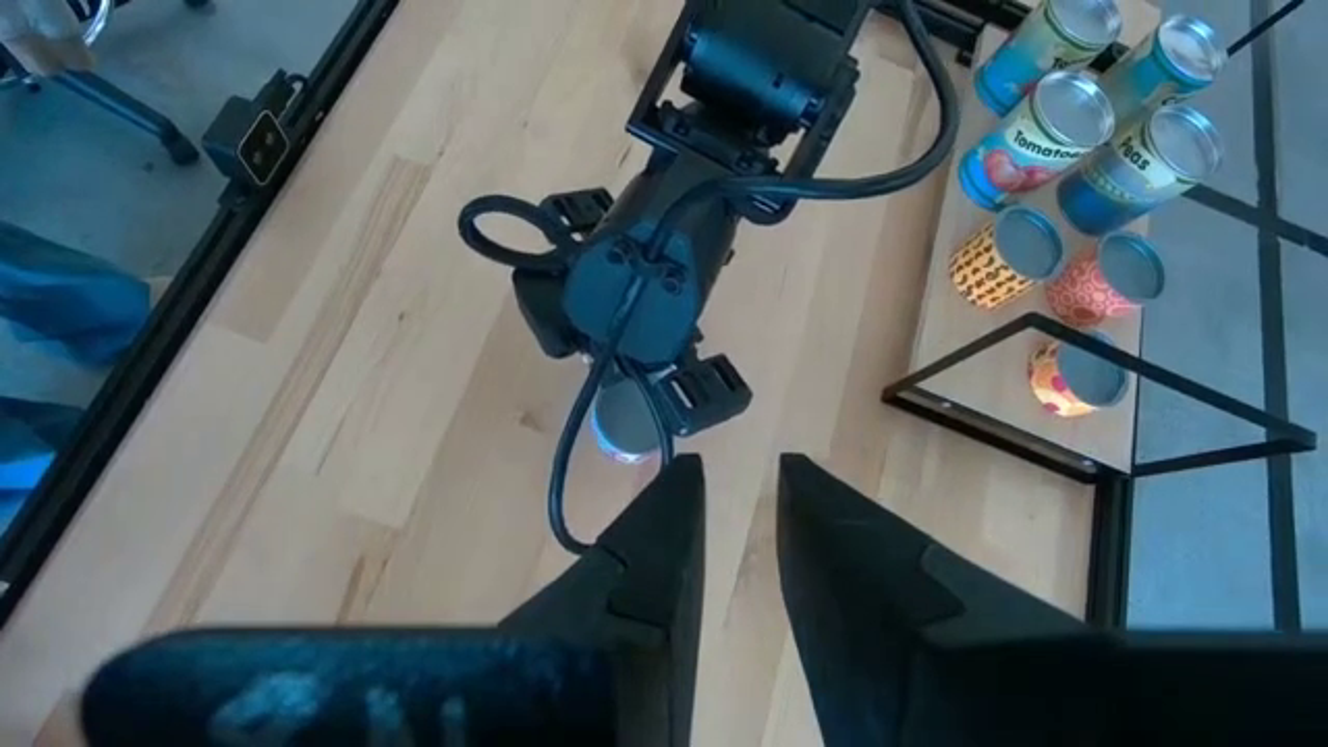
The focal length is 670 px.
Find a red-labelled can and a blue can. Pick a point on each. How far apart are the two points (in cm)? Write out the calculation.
Red-labelled can: at (1113, 279), depth ≈ 52.2 cm
Blue can: at (1158, 156), depth ≈ 52.5 cm
Offset in the image plane ≈ 10.5 cm
Depth offset = 52.5 − 52.2 = 0.3 cm
Straight-line distance = √(offset in the image plane² + depth offset²) = √(10.5² + 0.3²) = 10.5 cm
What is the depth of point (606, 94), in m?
0.600
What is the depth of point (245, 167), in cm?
46.9
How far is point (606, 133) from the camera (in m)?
0.587
